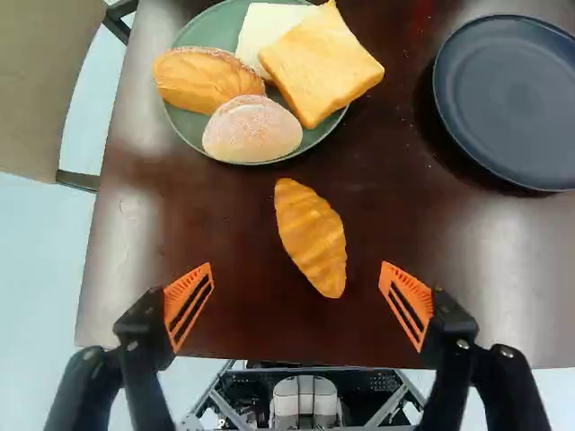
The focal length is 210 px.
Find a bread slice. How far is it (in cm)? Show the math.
Location: (318, 65)
Opposite edges: (293, 28), (348, 103)
Size in pixels = √((348 − 293)² + (103 − 28)²) = 93 px
True size ≈ 11.2 cm
Depth = focal length × true size / size in pixels = 210 × 11.2 / 93 = 25.3 cm
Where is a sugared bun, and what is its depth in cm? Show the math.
Location: (250, 129)
Opposite edges: (206, 128), (301, 128)
Size in pixels = 301 − 206 = 95 px
True size ≈ 10.4 cm
Depth = focal length × true size / size in pixels = 210 × 10.4 / 95 = 23.0 cm
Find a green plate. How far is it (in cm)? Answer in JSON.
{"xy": [216, 27], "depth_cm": 30.0}
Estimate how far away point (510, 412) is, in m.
0.077
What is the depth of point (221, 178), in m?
0.277
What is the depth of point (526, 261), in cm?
24.3
